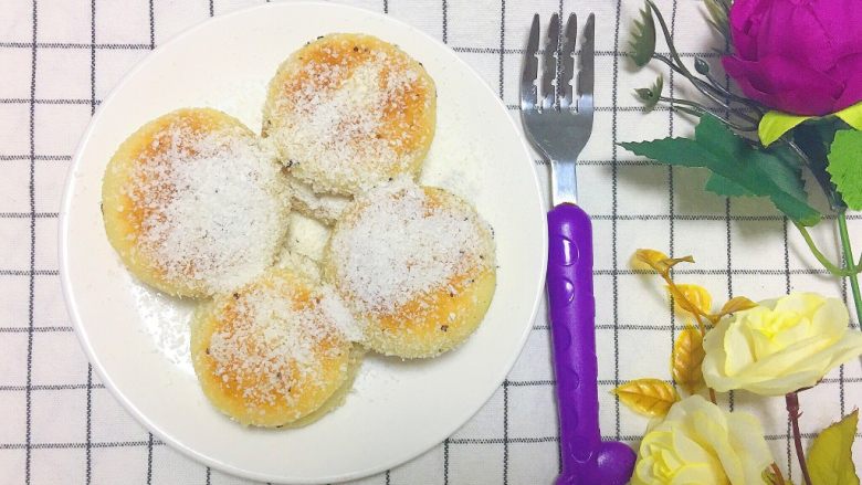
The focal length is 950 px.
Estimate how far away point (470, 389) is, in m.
0.325
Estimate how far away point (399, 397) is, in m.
0.324
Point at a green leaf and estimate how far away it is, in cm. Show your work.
Pixel: (735, 166)
Edges: (620, 144), (819, 214)
Span in pixels = sqrt((819 - 620)^2 + (214 - 144)^2) = 211 px
True span ≈ 7.5 cm
Depth = focal length * true span / span in pixels = 950 * 7.5 / 211 = 33.8 cm
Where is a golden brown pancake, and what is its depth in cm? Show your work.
Pixel: (195, 203)
Edges: (135, 133), (256, 274)
Span in pixels = sqrt((256 - 135)^2 + (274 - 133)^2) = 186 px
True span ≈ 5.9 cm
Depth = focal length * true span / span in pixels = 950 * 5.9 / 186 = 30.1 cm
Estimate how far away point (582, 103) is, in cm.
34.9
